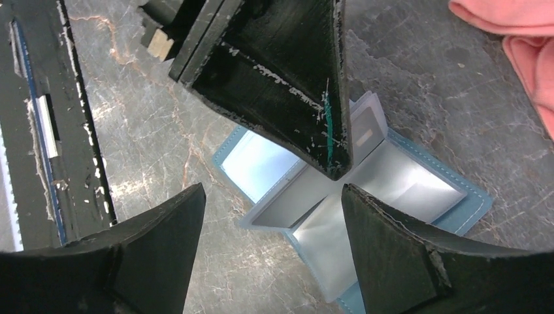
Q: Compute the lateral displacement of the salmon-pink cloth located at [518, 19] from the center of the fingertips. Answer in a sentence.
A: In the left-right direction, the salmon-pink cloth is displaced from the claw by 5.5 in to the right.
